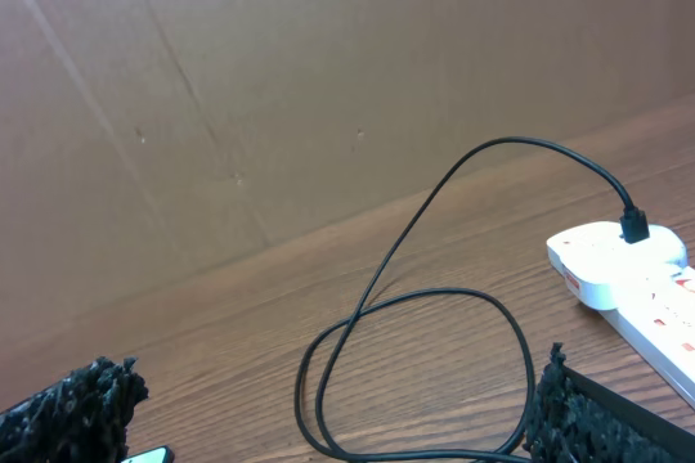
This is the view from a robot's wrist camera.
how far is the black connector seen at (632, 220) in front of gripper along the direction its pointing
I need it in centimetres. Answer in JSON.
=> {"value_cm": 17.6}
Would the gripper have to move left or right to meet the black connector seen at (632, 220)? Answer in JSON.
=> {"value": "right"}
